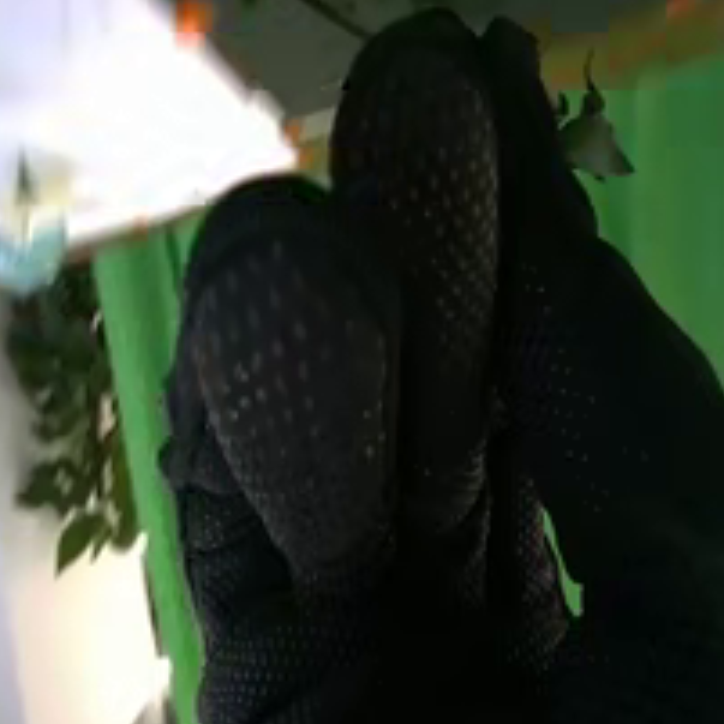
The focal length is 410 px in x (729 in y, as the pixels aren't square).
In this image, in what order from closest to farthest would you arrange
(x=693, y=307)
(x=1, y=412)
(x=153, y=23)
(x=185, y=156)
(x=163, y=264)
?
1. (x=153, y=23)
2. (x=185, y=156)
3. (x=693, y=307)
4. (x=163, y=264)
5. (x=1, y=412)

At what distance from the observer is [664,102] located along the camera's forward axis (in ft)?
3.459

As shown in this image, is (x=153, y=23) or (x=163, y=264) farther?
(x=163, y=264)

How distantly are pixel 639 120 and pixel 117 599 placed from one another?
387.6cm

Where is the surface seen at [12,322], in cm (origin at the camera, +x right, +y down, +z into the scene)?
(-229.4, -14.5, 277.7)

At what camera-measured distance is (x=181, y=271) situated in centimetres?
136.4

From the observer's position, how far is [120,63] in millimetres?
197

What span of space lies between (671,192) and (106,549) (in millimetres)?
3691

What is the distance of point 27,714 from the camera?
2686mm

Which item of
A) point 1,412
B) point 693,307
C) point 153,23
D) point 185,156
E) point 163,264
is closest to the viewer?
point 153,23

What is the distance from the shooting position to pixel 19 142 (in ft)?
0.758

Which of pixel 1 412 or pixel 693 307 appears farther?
pixel 1 412

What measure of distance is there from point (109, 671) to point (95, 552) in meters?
0.649

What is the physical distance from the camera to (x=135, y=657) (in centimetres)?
352.4

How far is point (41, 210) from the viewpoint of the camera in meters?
0.274

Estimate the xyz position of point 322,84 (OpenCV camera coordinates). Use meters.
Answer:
(-0.024, -0.097, 0.257)

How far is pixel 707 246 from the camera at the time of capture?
41.18 inches

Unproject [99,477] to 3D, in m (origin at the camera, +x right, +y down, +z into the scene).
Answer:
(-1.825, 0.452, 2.896)

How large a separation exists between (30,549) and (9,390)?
607 millimetres

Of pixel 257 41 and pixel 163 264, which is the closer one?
pixel 257 41

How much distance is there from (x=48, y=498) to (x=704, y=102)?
3657 mm

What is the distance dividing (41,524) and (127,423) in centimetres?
214.4

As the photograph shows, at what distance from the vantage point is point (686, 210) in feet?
3.448
